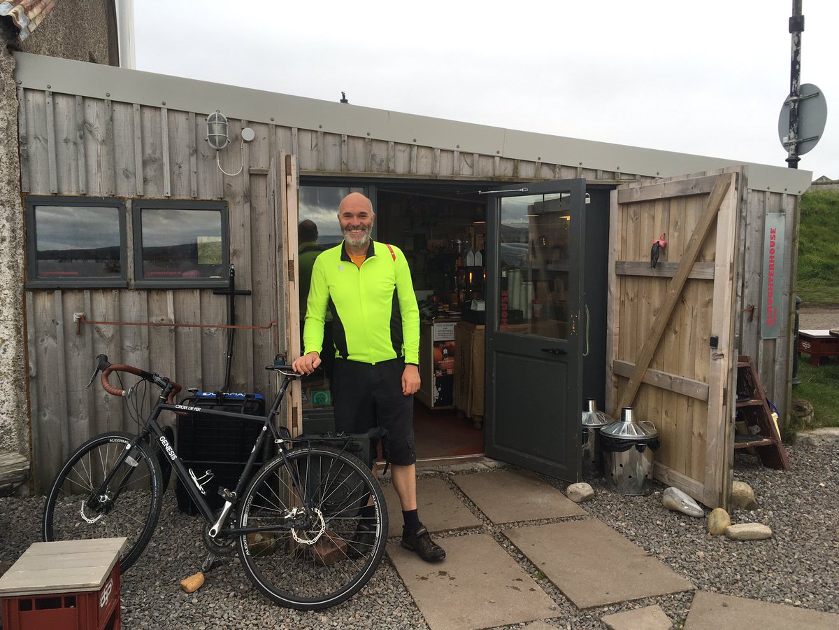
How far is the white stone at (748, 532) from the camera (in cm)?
400.0
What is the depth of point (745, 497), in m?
4.453
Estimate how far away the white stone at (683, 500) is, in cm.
440.2
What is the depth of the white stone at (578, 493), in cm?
462.9
